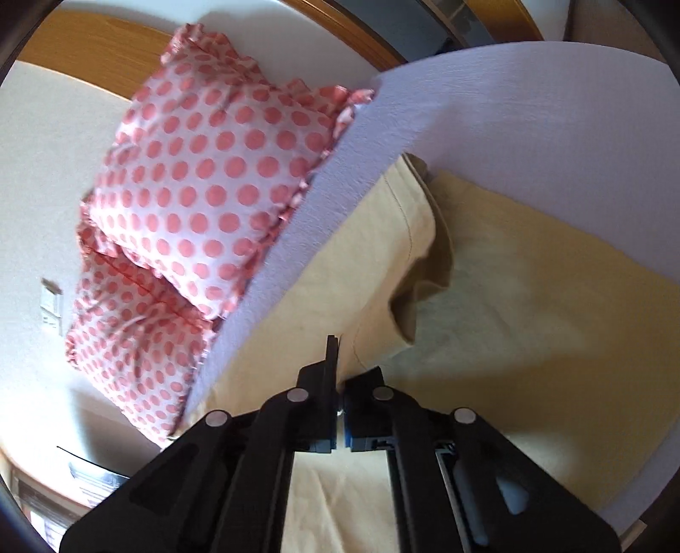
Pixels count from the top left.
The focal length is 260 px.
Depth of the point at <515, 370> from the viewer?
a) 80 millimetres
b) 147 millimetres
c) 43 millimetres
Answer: a
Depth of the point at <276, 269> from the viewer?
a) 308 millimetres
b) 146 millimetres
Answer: a
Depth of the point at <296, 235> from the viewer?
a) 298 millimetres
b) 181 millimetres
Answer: a
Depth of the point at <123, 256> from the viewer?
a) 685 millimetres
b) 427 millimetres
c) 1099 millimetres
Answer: b
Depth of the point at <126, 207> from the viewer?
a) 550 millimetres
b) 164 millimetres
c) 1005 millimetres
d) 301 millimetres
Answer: d
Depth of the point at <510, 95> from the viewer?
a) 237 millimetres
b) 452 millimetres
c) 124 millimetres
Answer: c
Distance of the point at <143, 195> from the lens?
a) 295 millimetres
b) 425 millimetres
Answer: a
